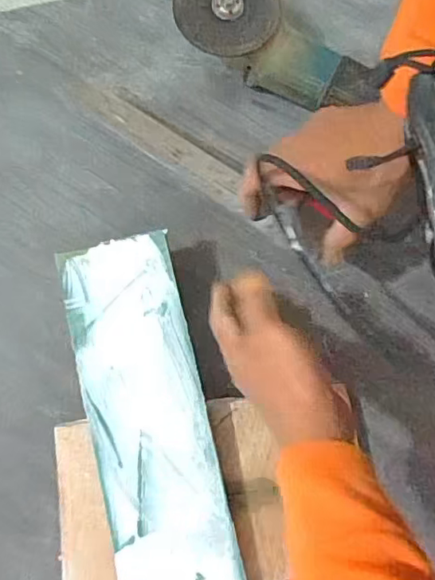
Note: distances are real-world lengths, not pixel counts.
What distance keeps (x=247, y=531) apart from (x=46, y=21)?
0.557 metres

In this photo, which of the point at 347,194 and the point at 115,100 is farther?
the point at 115,100

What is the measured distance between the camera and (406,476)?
20.78 inches

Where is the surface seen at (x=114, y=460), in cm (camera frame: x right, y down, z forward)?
(-8.5, 13.7, 47.3)

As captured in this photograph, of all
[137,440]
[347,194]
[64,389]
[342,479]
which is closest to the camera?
[342,479]

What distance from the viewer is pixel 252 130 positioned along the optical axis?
0.557 meters

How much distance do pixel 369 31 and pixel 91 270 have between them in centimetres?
40.2

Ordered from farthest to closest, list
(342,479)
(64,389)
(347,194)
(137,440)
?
(64,389), (137,440), (347,194), (342,479)

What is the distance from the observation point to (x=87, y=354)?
476mm

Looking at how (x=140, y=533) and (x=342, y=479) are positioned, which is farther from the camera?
(x=140, y=533)

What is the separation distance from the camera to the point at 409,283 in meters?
0.541

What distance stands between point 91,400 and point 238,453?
0.141 m

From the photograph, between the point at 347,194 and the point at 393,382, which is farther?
the point at 393,382

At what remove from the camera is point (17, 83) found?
0.560 m

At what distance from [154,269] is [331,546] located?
0.887 ft

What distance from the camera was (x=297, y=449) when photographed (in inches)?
12.22

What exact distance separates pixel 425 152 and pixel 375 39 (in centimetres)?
35.7

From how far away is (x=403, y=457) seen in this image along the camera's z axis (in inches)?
20.88

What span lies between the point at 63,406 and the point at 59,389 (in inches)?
0.65

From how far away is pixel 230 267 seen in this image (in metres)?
0.547

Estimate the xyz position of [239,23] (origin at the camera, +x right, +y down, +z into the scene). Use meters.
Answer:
(0.021, -0.256, 0.478)

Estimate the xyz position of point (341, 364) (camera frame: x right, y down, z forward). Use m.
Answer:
(0.121, 0.068, 0.538)

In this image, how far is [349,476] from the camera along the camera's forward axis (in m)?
0.303
